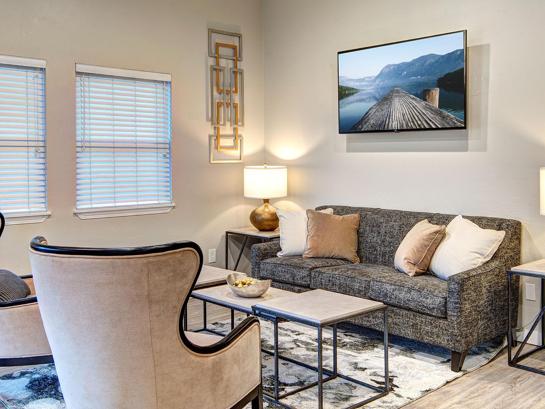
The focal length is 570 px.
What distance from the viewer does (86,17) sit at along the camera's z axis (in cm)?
452

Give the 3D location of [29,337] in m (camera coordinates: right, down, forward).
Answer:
(-1.15, 0.63, 2.79)

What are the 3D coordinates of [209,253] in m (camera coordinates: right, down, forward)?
(-0.58, 0.45, 5.40)

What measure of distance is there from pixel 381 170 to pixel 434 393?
214cm

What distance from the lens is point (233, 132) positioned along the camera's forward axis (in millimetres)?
5553

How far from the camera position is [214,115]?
17.6 feet

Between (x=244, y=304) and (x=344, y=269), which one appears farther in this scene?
(x=344, y=269)

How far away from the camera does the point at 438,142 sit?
428 centimetres

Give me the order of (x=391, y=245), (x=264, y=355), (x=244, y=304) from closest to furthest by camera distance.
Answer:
(x=244, y=304) → (x=264, y=355) → (x=391, y=245)

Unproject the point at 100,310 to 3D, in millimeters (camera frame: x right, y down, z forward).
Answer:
(-562, 346, 1914)

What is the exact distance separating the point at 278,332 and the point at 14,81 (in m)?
2.60

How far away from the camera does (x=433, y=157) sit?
4314 mm

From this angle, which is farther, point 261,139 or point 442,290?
point 261,139

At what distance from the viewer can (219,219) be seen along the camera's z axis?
18.0 ft

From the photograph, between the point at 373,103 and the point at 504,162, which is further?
the point at 373,103

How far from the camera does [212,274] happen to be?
3.70 metres

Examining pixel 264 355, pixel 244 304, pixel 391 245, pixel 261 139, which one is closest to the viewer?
pixel 244 304

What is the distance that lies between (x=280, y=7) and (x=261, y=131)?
121 centimetres

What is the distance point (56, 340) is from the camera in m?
2.06

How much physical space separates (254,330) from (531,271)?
179 centimetres

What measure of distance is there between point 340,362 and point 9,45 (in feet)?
10.3

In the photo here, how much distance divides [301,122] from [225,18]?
121 centimetres

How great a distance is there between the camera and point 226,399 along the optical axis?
86.4 inches
